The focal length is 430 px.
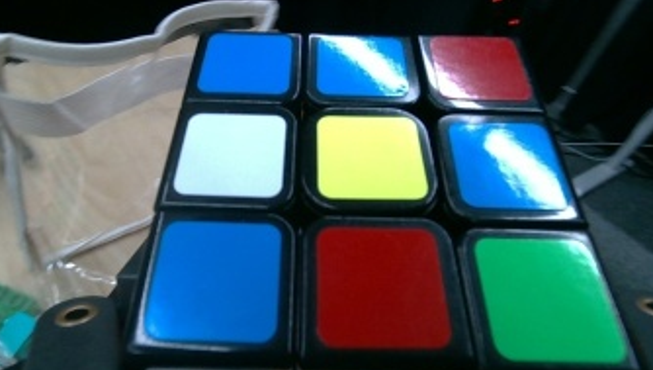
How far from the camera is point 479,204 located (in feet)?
0.239

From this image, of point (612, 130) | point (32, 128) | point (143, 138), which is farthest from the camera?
point (612, 130)

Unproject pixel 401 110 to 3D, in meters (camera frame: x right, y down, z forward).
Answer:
(0.014, -0.014, 0.084)

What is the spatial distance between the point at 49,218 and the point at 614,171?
1.942 metres

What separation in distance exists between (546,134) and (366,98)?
0.034 m

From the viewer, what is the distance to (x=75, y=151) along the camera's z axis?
0.429m

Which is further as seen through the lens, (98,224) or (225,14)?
(98,224)

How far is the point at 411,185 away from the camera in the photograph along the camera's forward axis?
74 millimetres

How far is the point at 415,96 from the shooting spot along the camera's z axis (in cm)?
8.6

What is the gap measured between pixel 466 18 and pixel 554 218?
165.5 centimetres

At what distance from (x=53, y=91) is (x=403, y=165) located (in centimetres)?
53.1

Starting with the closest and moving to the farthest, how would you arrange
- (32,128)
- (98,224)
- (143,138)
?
1. (32,128)
2. (98,224)
3. (143,138)

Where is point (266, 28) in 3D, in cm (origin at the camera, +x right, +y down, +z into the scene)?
(-3.7, -9.6, 26.2)

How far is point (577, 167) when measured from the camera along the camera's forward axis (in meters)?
1.776

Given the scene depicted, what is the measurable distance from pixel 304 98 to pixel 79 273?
0.327 m

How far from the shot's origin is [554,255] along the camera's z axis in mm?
68

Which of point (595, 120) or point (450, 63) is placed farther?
point (595, 120)

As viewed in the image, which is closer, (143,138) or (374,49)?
(374,49)

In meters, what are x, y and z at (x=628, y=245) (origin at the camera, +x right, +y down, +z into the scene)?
(1.028, 0.208, 1.494)

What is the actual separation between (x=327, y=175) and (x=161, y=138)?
1.438 feet

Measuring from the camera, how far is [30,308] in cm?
28.6

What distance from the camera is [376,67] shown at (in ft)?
0.294

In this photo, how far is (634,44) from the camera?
1.682 m
